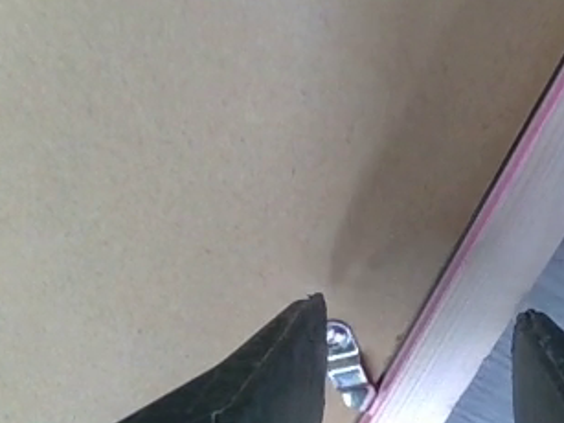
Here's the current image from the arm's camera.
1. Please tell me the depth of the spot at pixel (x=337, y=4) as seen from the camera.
14.0 cm
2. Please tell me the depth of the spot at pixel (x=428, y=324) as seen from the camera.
15.4 cm
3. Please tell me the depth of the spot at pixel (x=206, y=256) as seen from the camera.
16.9 cm
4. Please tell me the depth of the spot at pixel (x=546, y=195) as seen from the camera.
13.7 cm
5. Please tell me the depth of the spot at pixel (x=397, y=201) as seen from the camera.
15.3 cm
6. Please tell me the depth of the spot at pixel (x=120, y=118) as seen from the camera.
16.0 cm
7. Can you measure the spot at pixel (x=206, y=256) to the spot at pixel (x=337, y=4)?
5.9 cm
